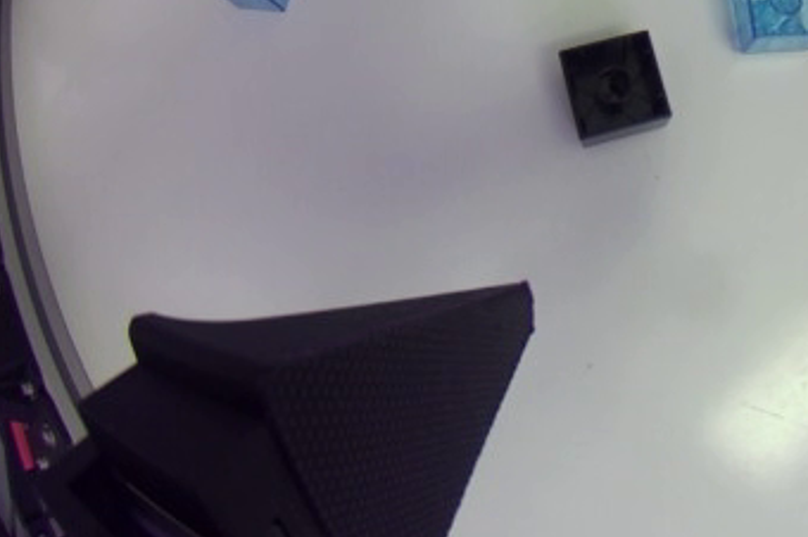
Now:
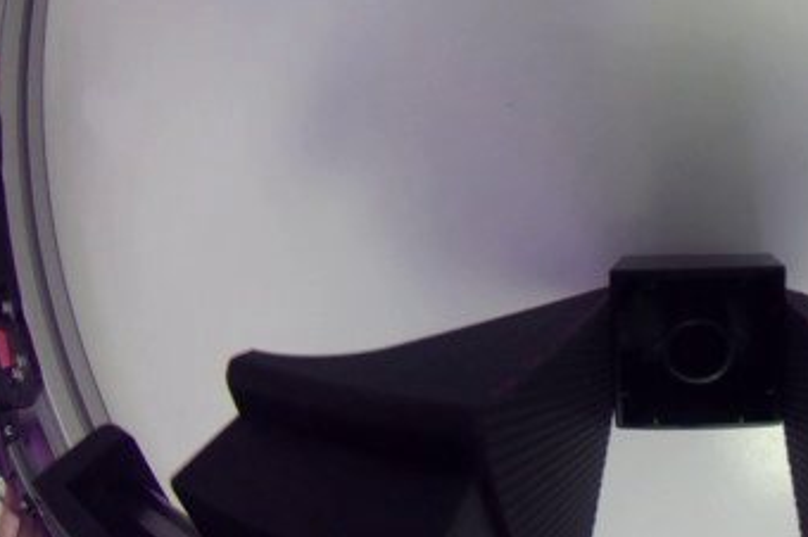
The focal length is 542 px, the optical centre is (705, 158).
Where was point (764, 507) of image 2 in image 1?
[690, 252]
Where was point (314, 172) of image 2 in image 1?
[333, 119]
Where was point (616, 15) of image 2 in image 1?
out of view
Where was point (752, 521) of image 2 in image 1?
[687, 267]
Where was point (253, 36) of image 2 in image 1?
[263, 51]
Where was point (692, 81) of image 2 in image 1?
out of view
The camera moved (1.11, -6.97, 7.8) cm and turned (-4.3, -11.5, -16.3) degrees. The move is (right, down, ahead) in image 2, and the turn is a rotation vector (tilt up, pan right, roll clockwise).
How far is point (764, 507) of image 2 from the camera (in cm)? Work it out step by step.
Same point in image 1: (690, 252)
Lens distortion: too large to triangulate
Estimated depth: about 12.1 cm
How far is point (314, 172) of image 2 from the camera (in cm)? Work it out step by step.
Same point in image 1: (333, 119)
Lens distortion: too large to triangulate
Estimated depth: about 12.3 cm
